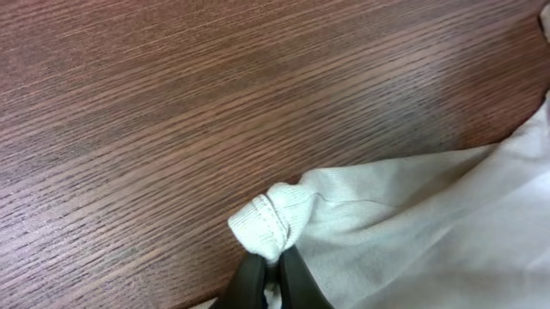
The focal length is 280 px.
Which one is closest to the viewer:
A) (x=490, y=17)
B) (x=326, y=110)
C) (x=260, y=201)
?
(x=260, y=201)

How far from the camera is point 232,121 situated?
115mm

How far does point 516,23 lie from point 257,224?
17.0cm

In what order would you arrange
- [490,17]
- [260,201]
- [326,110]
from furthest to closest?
[490,17] > [326,110] > [260,201]

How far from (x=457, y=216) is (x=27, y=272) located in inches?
6.78

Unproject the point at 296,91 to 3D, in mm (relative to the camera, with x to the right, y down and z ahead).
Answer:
(9, -28, 121)

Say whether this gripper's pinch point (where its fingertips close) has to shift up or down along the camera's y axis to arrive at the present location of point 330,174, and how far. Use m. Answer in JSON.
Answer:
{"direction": "up", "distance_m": 0.026}

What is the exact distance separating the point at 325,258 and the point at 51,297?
0.332ft

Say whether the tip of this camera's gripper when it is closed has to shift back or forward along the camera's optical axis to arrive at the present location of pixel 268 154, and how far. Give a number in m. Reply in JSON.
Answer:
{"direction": "forward", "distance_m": 0.021}

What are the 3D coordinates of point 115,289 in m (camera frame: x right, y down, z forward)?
(-0.059, 0.049, 0.101)

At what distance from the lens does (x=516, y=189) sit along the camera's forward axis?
0.131 metres

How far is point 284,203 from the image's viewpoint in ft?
0.336

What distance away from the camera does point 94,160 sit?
0.105 meters

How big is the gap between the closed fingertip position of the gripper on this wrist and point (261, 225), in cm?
1.0

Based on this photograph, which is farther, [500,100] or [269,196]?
[500,100]

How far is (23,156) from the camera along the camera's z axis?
0.101 m

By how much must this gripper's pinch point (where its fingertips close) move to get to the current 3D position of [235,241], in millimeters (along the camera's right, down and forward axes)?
(-15, 0, 15)

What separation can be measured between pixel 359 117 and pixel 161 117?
84 millimetres

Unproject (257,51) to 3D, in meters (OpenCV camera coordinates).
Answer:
(-0.008, -0.045, 0.120)

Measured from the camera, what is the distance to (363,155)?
0.404ft

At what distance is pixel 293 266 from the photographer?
7.3cm

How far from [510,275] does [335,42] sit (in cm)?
13.2

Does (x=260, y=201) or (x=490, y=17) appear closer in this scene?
(x=260, y=201)

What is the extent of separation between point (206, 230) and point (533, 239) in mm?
150

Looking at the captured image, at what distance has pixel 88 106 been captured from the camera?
0.350 ft

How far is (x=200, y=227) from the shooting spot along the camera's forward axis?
0.356 ft
